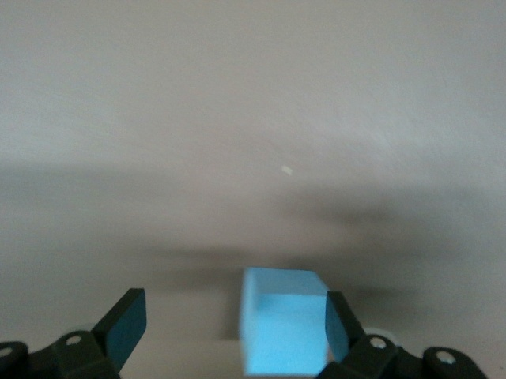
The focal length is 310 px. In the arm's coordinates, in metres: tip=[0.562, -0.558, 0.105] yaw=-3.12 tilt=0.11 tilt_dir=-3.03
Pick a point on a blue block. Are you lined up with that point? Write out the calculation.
Blue block: at (283, 320)
Where the gripper would land: (230, 257)
Error right in the image ≈ 0.033 m
Error up in the image ≈ -0.030 m
Image right, in the arm's axes = (cos(yaw), sin(yaw)) = (cos(-3.12), sin(-3.12)) = (-1.000, -0.022)
Image up, in the arm's axes = (-sin(yaw), cos(yaw)) = (0.022, -1.000)
Move = error right × image right + error up × image up = 0.033 × (-1.000, -0.022) + (-0.030) × (0.022, -1.000) = (-0.034, 0.029) m
Target = tip + move = (0.562, -0.558) + (-0.034, 0.029) = (0.528, -0.529) m
Length of the move = √((-0.034)² + 0.029²) = 0.045 m
Lined up (within 0.02 m)? 0.045 ≥ 0.02, so no
